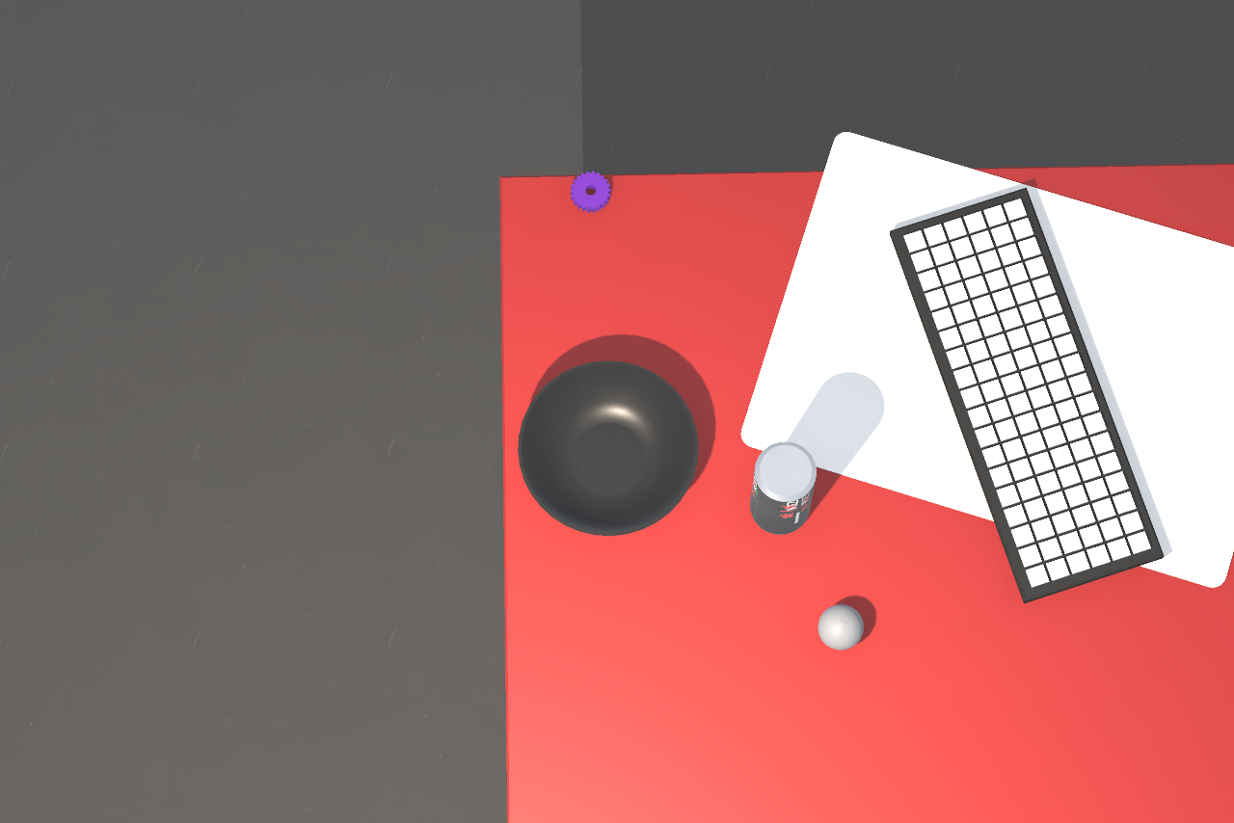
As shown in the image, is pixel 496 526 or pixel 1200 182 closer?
pixel 1200 182

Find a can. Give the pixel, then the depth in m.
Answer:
(783, 488), 3.476 m

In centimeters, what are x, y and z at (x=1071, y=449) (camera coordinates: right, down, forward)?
(40.2, 3.4, 360.7)

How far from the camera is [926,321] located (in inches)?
143.19

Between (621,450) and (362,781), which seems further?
(362,781)

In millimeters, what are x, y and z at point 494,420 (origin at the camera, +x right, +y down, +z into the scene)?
(-128, 10, 4252)

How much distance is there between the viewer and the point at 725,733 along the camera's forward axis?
3.559m

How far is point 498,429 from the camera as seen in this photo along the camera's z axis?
4.249 m

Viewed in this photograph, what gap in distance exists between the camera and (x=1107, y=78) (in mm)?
4346

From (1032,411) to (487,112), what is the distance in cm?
93.7

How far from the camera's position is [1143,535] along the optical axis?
11.760 feet

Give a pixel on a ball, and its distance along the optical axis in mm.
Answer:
[841, 626], 3542 mm

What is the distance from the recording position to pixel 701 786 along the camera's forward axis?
354.7 cm

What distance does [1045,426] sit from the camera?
142.12 inches

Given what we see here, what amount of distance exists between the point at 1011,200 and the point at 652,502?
1.402 feet

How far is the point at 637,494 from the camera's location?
360.8cm

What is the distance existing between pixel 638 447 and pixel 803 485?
0.202m

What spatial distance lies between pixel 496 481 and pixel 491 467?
0.050 feet

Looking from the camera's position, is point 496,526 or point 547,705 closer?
point 547,705
